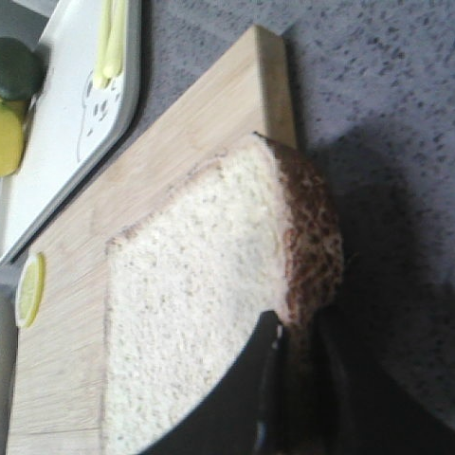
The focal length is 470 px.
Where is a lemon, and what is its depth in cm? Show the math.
Position in the image: (29, 288)
Endpoints: (24, 327), (34, 254)
Apparent span = √((34 − 24)² + (327 − 254)²) = 74 px
Physical span ≈ 5.7 cm
Distance from the camera = focal length × physical span / apparent span = 470 × 5.7 / 74 = 36.2 cm
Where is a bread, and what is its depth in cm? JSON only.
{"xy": [240, 244], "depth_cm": 13.7}
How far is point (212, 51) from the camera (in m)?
0.257
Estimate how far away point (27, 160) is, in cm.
54.0
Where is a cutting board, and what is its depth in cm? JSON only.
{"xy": [240, 99], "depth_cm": 19.4}
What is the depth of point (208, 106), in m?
0.213
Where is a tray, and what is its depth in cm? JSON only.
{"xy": [81, 120], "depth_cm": 41.0}
